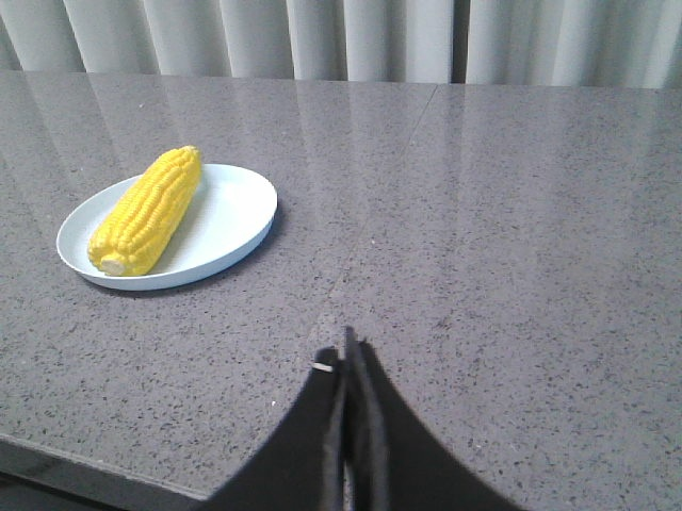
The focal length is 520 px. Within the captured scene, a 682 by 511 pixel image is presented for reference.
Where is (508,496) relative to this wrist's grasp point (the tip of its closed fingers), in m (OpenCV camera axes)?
(0.078, 0.088, 0.135)

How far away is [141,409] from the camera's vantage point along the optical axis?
311 millimetres

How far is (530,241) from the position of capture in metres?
0.419

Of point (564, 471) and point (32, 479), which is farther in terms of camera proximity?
point (32, 479)

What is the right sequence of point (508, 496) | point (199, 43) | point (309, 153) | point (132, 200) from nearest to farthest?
point (508, 496)
point (132, 200)
point (309, 153)
point (199, 43)

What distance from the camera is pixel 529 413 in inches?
11.32

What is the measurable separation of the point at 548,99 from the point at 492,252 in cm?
35.2

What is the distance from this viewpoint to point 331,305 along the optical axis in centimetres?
37.4

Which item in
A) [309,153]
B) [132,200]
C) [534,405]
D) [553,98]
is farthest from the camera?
[553,98]

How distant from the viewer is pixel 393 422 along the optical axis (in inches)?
3.21

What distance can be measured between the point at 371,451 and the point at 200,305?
32.9 cm

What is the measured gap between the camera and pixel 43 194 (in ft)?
1.815

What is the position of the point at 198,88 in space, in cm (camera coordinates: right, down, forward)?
(-21.5, -23.9, 81.6)

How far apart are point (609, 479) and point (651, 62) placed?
607mm

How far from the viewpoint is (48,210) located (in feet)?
1.717

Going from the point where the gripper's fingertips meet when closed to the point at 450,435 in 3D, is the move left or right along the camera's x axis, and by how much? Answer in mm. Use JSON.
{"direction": "right", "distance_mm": 57}

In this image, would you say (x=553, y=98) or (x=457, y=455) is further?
(x=553, y=98)

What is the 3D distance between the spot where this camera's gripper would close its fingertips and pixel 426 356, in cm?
22.1

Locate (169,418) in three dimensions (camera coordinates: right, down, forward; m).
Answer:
(-0.096, 0.101, 0.303)

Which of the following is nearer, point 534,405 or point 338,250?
point 534,405

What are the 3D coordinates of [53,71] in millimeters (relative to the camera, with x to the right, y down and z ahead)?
(-513, -310, 957)

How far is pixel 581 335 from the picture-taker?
1.089 feet

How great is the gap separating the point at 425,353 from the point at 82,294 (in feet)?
0.869

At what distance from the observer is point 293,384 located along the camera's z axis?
31.6 cm

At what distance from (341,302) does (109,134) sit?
46.5 cm

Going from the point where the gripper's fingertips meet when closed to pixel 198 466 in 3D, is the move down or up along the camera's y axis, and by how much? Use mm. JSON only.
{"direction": "down", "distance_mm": 85}

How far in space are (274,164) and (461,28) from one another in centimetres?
35.1
